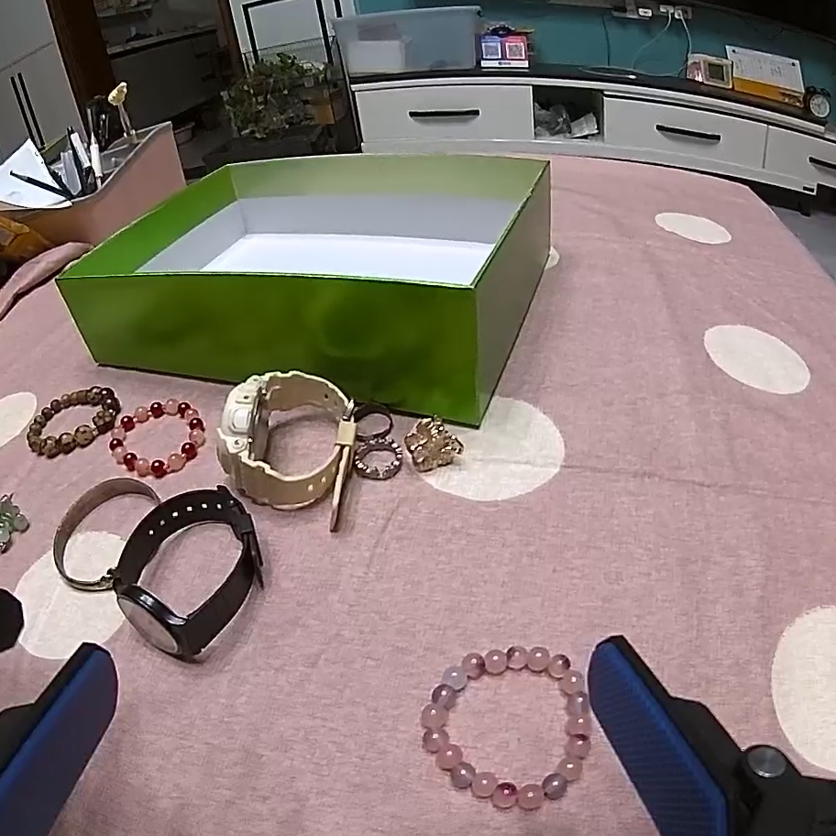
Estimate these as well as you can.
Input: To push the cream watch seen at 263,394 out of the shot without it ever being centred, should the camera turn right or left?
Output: right
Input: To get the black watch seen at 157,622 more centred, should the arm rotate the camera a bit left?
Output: yes
